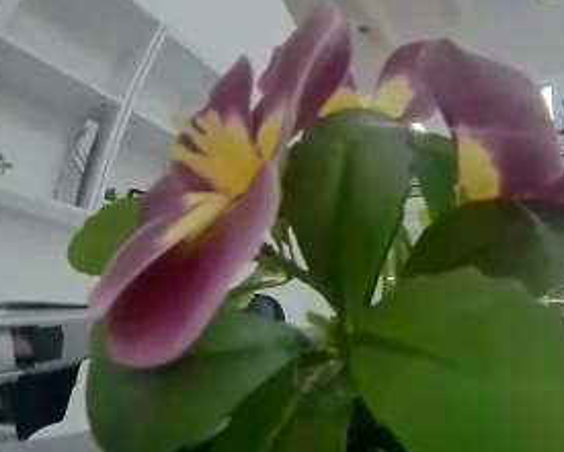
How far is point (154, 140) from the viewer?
3.502 feet

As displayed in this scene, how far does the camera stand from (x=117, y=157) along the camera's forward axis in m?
1.11

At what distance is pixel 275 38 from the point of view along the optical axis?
174.0 centimetres

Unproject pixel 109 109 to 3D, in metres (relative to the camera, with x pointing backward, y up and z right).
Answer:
(-0.903, 0.336, -0.519)

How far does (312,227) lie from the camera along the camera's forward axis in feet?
0.29

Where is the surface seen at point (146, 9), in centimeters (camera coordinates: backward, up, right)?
(-91.1, 67.4, -46.6)

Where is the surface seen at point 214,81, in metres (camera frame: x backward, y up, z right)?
(-1.183, 0.545, -0.276)

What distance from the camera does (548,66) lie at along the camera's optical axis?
3367 millimetres

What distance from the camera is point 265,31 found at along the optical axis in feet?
5.52

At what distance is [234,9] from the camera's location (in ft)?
4.95

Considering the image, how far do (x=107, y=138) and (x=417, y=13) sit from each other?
504.0 cm

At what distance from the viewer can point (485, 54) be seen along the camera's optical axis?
3.91 metres

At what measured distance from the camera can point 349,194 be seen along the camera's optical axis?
86 mm
